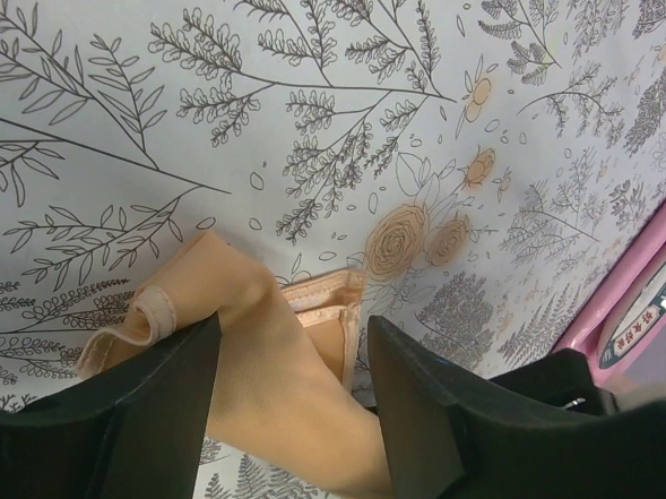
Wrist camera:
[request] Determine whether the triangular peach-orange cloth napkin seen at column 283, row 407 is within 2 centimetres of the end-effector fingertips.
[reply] No.
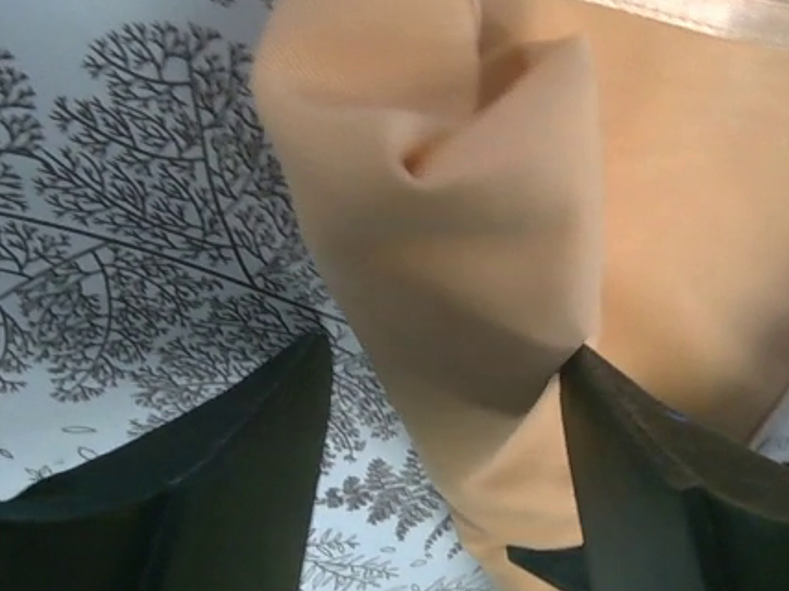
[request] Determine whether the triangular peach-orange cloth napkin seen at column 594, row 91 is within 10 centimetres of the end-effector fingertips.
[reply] Yes.
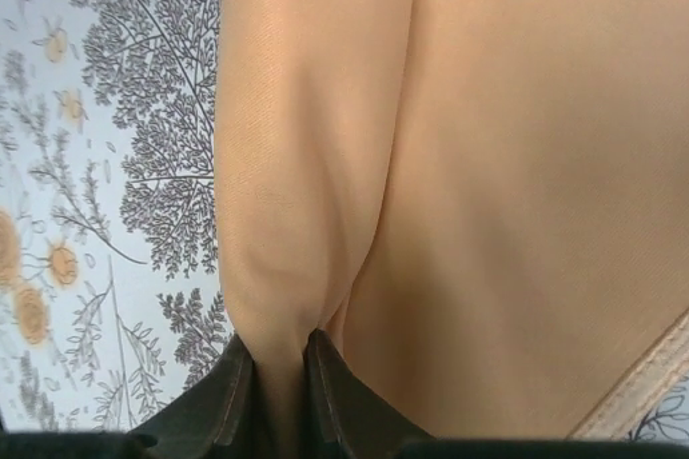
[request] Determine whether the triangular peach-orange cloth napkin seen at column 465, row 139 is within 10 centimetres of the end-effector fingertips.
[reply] Yes.
